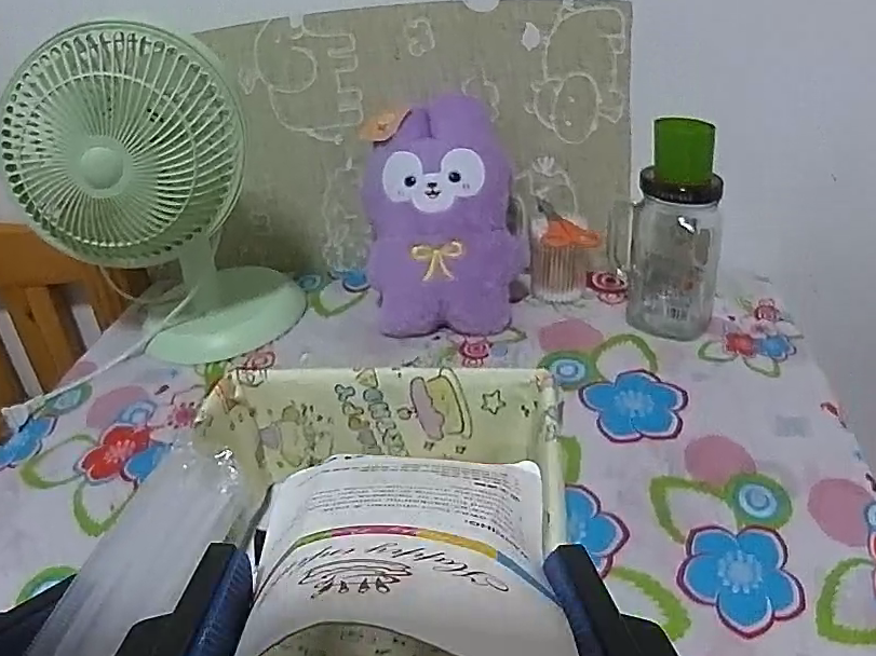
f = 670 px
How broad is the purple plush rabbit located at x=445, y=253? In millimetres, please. ~121 mm.
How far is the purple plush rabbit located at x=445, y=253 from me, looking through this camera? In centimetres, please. ~56.0 cm.
